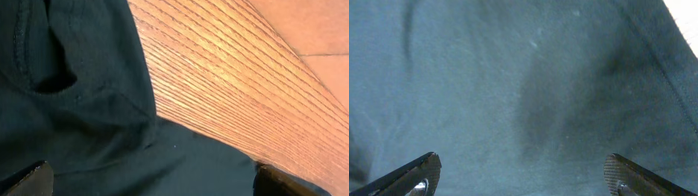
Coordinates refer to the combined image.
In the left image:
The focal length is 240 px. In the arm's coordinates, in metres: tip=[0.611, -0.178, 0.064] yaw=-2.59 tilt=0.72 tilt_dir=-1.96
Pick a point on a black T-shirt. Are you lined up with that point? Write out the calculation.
Black T-shirt: at (6, 104)
Going straight down, the gripper lands at: (92, 139)
Error right in the image ~ -0.044 m
Error up in the image ~ 0.024 m
Image right, in the arm's axes = (cos(yaw), sin(yaw)) = (cos(-2.59), sin(-2.59)) = (-0.852, -0.524)
Image up, in the arm's axes = (-sin(yaw), cos(yaw)) = (0.524, -0.852)
Move = error right * image right + error up * image up = -0.044 * (-0.852, -0.524) + 0.024 * (0.524, -0.852) = (0.050, 0.003) m
Goal = tip + move = (0.611, -0.178) + (0.050, 0.003) = (0.661, -0.175) m
Length of the move = sqrt(0.050**2 + 0.003**2) = 0.050 m
Lined up (within 0.02 m)? 0.050 >= 0.02, so no
